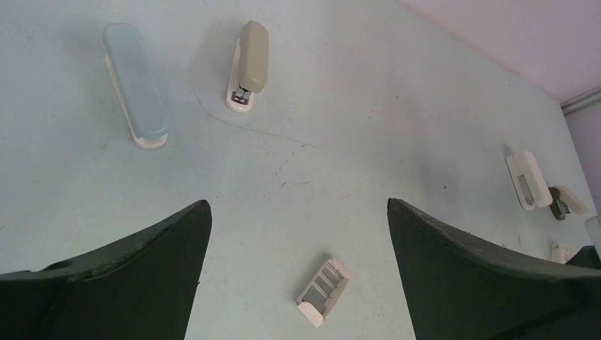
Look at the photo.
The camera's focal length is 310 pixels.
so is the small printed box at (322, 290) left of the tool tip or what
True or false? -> false
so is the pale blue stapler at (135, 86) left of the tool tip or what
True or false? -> true
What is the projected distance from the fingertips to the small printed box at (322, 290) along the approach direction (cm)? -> about 2 cm
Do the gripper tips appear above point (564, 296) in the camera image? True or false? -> true
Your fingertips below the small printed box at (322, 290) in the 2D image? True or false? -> false
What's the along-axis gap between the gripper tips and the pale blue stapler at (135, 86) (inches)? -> about 6 in
